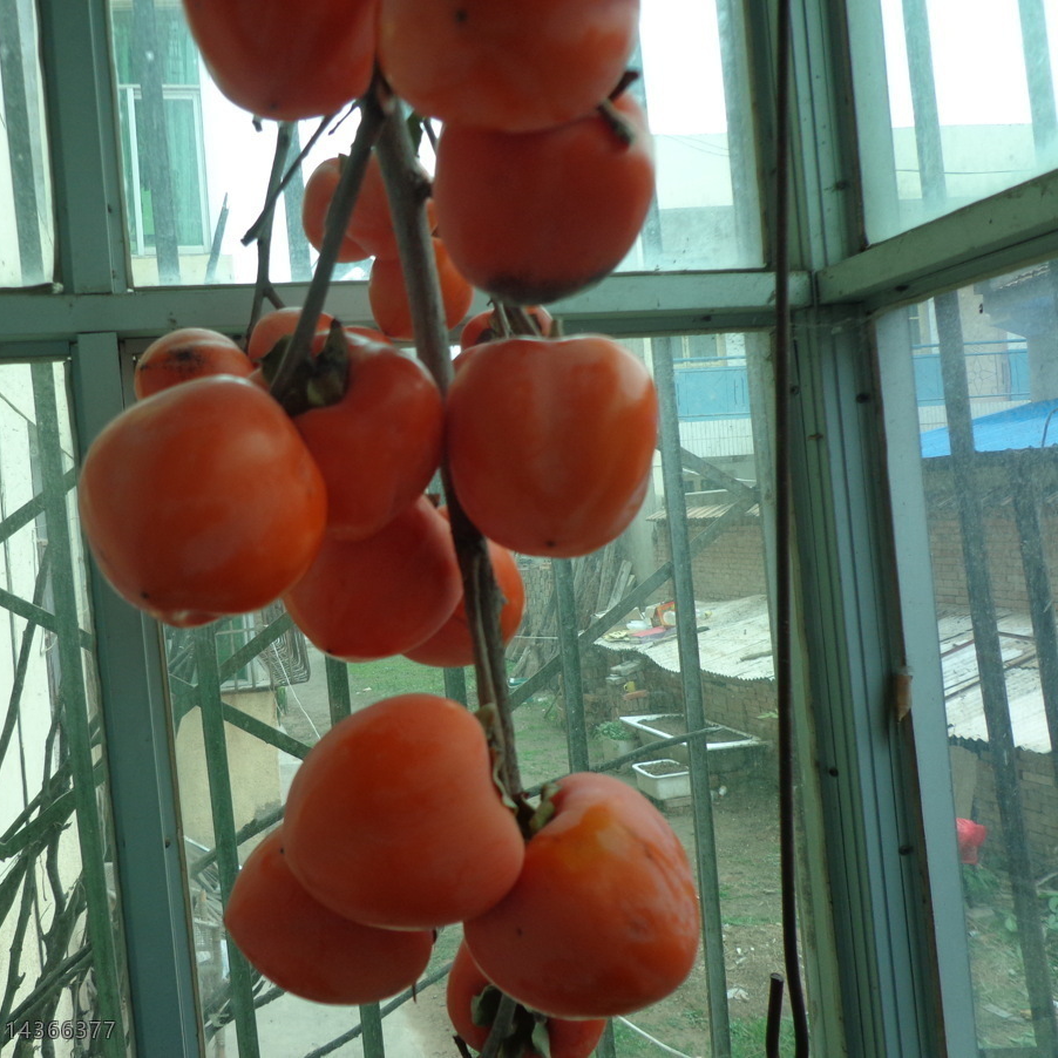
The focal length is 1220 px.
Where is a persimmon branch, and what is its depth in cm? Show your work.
Position in the image: (440, 368)
Edge pixels: (390, 99), (524, 819)
Size in pixels = sqrt((524 - 390)^2 + (819 - 99)^2) = 732 px
True size: about 23.9 cm
Depth = focal length * true size / size in pixels = 1220 * 23.9 / 732 = 39.8 cm
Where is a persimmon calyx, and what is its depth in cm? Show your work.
Position in the image: (311, 373)
Edge pixels: (271, 394), (347, 353)
Size in pixels = sqrt((347 - 271)^2 + (394 - 353)^2) = 86 px
True size: about 2.7 cm
Depth = focal length * true size / size in pixels = 1220 * 2.7 / 86 = 38.3 cm
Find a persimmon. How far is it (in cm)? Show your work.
Position in the image: (201, 501)
Edge pixels: (108, 580), (291, 425)
Size in pixels = sqrt((291 - 108)^2 + (580 - 425)^2) = 240 px
True size: about 6.7 cm
Depth = focal length * true size / size in pixels = 1220 * 6.7 / 240 = 34.1 cm
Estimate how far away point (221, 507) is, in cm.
33.6
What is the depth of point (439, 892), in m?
0.36
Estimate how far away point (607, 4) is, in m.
0.33
